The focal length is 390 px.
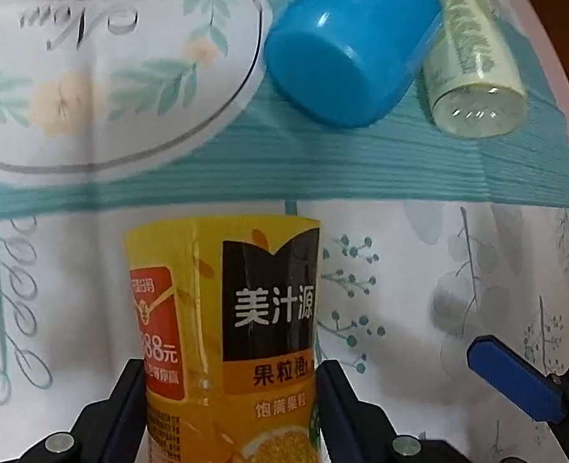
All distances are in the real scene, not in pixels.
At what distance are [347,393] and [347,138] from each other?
0.462ft

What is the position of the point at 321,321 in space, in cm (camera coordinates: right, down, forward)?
(1.8, 4.1, 17.5)

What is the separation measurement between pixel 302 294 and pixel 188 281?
30mm

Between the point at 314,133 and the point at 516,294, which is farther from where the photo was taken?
the point at 516,294

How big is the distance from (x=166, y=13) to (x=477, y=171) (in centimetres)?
22.4

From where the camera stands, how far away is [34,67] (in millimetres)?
137

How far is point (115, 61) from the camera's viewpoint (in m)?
0.155

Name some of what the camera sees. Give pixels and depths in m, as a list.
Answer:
- orange juice cup (237, 413): 0.085 m
- blue cup (350, 45): 0.146 m
- pale green cup (474, 64): 0.193 m

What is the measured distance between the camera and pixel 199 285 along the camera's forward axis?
8.6 cm

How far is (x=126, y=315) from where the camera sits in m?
0.137

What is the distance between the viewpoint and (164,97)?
0.532ft

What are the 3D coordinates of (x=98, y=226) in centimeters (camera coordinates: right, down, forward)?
(-7.2, -0.3, 13.9)

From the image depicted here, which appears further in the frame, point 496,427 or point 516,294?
point 516,294

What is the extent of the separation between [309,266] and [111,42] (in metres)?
0.142

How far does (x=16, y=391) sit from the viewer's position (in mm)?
111

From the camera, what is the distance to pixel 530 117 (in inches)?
12.95

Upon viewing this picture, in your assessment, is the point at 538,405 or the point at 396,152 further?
the point at 396,152

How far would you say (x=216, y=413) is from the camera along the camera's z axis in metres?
0.085
